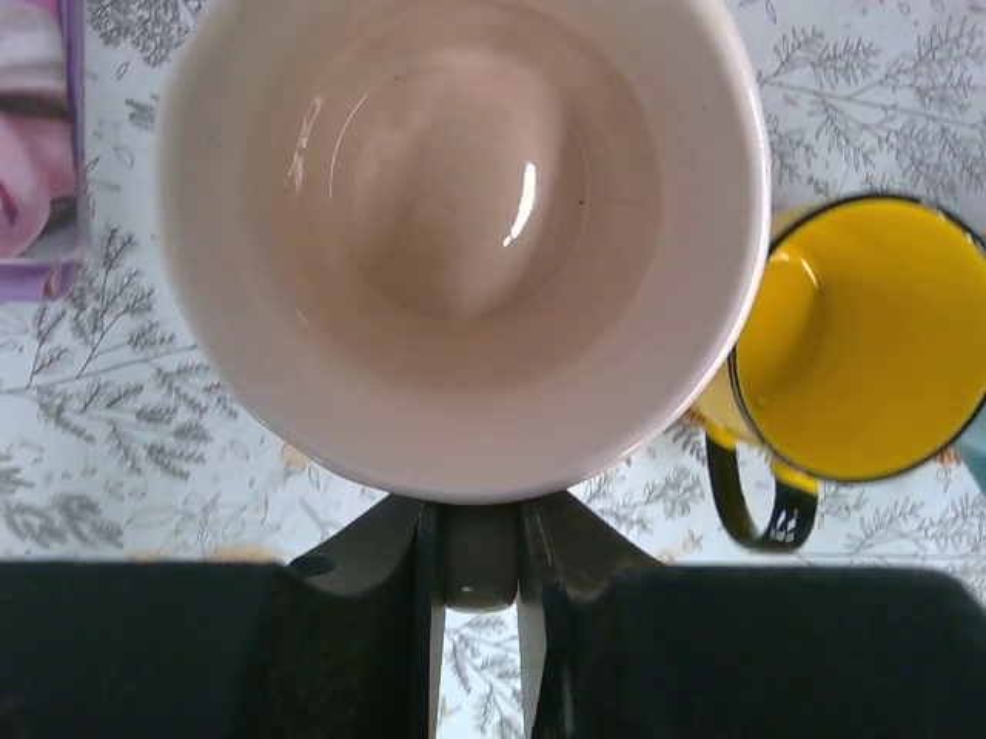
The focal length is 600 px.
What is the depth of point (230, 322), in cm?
9.7
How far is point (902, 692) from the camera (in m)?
0.030
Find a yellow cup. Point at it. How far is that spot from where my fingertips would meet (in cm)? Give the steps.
Where the fingertips would meet: at (481, 453), depth ≈ 14.9 cm
Yellow cup: at (854, 373), depth ≈ 22.7 cm
Ahead = object depth - fingertip depth = 22.7 - 14.9 = 7.8 cm
Right of the fingertips ≈ 14.1 cm
Down from the fingertips ≈ -2.0 cm
Straight-line distance = √(ahead² + right² + down²) = √(7.8² + 14.1² + (-2.0)²) = 16.2 cm
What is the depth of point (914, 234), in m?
0.182
